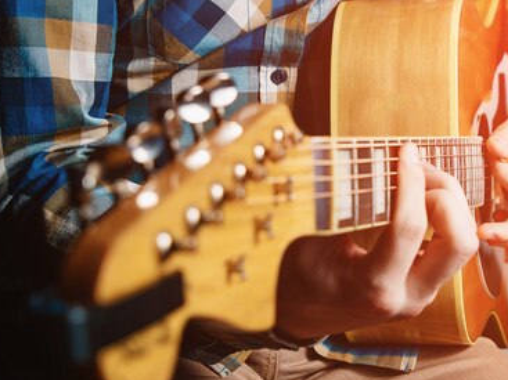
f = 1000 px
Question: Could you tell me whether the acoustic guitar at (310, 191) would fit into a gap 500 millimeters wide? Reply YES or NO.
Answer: YES

